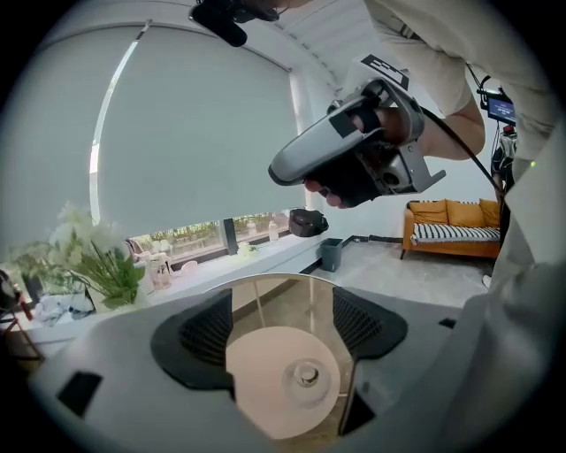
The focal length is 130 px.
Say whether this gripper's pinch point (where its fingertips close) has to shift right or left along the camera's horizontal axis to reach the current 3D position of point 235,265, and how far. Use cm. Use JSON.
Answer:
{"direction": "left", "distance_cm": 31.9}

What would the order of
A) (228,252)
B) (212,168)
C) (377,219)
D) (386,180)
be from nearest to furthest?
(386,180) < (212,168) < (228,252) < (377,219)

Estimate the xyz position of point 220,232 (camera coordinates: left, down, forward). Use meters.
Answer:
(0.512, 0.060, 1.021)

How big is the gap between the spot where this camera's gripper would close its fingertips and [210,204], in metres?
0.896

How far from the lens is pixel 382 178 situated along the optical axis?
0.126 metres

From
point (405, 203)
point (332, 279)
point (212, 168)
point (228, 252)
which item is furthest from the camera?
point (405, 203)

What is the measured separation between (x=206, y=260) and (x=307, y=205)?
3.871 feet

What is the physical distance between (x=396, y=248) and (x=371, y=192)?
2.125m

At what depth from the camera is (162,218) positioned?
629 millimetres

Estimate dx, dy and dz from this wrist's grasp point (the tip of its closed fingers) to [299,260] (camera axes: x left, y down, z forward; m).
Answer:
(-0.133, 0.271, 1.074)

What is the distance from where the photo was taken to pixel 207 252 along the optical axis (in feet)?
3.069

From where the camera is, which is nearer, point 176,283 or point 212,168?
point 176,283

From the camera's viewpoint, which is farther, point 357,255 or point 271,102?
point 357,255

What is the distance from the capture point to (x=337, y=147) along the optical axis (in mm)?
106

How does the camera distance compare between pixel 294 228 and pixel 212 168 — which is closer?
pixel 212 168

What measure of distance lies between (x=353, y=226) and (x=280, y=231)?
143.7 centimetres

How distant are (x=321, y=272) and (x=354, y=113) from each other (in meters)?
1.430

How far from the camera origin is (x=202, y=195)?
2.573 ft

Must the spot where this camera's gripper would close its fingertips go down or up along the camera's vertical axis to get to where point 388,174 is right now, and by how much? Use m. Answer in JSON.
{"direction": "up", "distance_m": 0.109}

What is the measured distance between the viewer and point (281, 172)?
0.386 ft

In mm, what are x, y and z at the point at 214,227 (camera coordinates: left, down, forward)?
(571, 24, 1026)

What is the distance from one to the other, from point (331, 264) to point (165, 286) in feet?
4.470

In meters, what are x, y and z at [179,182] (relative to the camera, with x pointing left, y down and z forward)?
(0.643, -0.260, 0.677)

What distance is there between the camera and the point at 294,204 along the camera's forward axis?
4.548ft

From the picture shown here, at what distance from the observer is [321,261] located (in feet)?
4.840

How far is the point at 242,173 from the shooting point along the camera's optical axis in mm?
971

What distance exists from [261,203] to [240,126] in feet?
2.187
